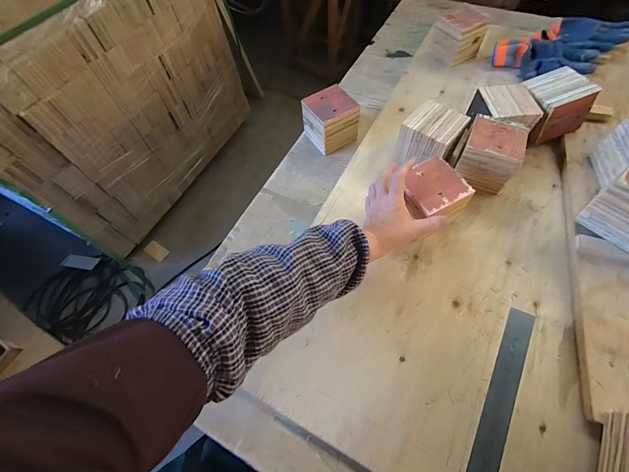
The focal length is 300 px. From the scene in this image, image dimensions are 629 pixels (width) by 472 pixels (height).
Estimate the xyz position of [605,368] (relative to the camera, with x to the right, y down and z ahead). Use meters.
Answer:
(0.395, 0.180, 0.402)

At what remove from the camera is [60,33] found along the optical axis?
0.74 metres

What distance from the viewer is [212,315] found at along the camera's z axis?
0.26 metres

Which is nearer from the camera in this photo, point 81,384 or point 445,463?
point 81,384

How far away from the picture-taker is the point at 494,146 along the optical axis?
0.52 metres

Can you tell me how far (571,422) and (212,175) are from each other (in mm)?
1467

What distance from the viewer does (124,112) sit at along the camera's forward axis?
0.95 meters

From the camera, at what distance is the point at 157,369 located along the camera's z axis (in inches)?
8.54

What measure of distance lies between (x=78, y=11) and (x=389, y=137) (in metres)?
0.88

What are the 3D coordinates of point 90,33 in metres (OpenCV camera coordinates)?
(-0.617, -0.559, 0.814)

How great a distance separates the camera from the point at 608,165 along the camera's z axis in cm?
53.0

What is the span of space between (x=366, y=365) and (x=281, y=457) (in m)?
0.17

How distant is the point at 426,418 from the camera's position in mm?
405

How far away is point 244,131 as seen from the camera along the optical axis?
170.2 centimetres

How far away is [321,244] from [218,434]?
31.1 cm

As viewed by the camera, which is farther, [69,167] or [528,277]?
[69,167]

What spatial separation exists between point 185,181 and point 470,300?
1.25 m

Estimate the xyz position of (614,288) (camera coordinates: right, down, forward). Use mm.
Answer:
(461, 80, 455)

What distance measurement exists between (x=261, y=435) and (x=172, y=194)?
112.8 centimetres

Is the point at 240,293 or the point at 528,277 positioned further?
the point at 528,277

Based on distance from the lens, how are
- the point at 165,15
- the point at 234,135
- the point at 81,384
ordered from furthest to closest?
the point at 234,135 > the point at 165,15 > the point at 81,384

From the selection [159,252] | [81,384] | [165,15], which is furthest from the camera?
[159,252]

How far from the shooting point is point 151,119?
1.05 m
